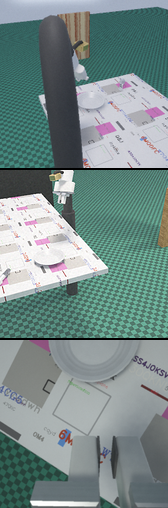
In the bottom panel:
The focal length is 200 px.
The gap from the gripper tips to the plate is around ten inches.
